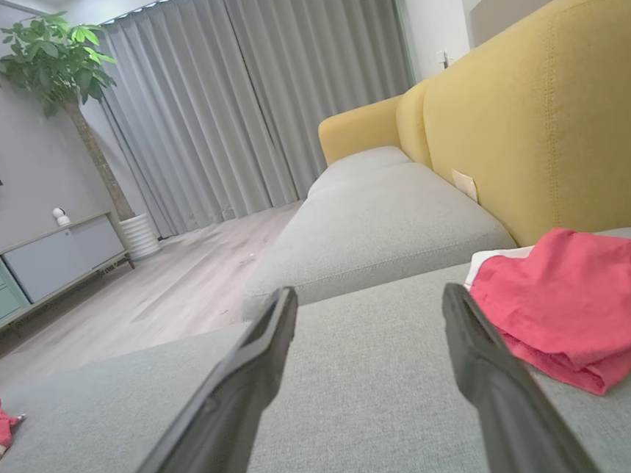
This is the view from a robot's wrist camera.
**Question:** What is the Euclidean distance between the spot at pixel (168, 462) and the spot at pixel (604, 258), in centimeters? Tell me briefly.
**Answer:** It's about 34.1 centimeters.

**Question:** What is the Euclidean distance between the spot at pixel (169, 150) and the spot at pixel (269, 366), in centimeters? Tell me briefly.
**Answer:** It's about 426.8 centimeters.

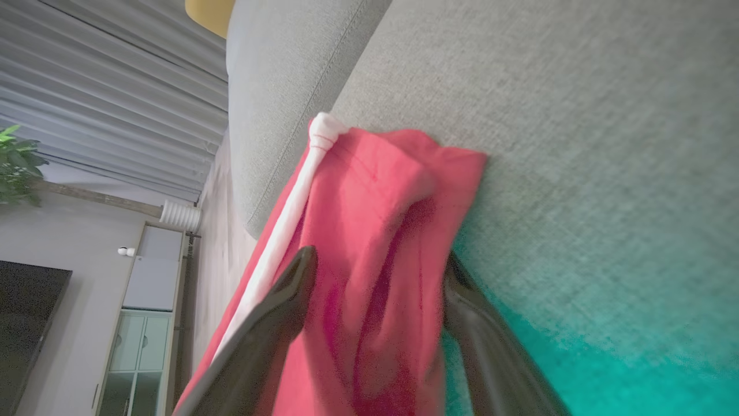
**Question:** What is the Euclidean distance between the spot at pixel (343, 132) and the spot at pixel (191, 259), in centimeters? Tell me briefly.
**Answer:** It's about 341.4 centimeters.

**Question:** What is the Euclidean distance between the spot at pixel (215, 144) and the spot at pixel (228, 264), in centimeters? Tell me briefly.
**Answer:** It's about 221.9 centimeters.

